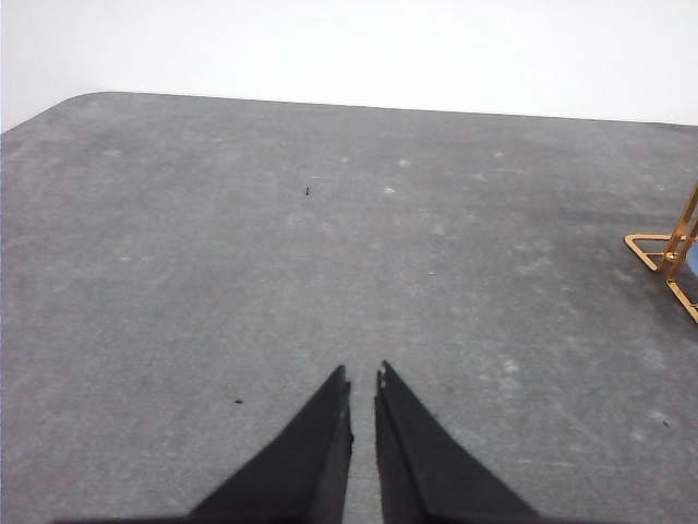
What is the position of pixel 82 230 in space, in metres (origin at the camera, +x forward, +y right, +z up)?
(0.388, -0.218, 0.024)

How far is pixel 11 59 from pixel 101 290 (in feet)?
1.828

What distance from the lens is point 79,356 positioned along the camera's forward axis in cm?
27.7

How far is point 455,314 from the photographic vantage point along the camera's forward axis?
32.5cm

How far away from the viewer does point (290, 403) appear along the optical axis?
0.257m

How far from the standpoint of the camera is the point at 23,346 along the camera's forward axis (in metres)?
0.281

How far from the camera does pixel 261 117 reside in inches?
25.46

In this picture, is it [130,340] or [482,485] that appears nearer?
[482,485]

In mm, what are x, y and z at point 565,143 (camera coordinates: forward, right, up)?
(617, 251, 146)

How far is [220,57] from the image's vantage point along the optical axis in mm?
674

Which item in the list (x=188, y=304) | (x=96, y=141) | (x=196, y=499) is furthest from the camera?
(x=96, y=141)

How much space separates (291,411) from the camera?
253mm

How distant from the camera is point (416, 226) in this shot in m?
0.423

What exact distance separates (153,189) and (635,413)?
1.355ft

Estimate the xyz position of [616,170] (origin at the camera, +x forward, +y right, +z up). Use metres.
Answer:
(0.550, 0.280, 0.100)

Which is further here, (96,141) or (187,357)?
(96,141)

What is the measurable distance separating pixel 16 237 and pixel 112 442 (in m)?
0.228

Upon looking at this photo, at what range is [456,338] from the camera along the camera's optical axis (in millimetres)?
305

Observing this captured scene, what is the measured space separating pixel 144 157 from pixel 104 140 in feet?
0.249

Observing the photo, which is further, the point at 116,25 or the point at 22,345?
the point at 116,25

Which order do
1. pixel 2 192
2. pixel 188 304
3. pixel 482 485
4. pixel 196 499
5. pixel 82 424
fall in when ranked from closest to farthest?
1. pixel 482 485
2. pixel 196 499
3. pixel 82 424
4. pixel 188 304
5. pixel 2 192

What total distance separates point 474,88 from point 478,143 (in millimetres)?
128

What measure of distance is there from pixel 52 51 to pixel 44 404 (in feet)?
2.011
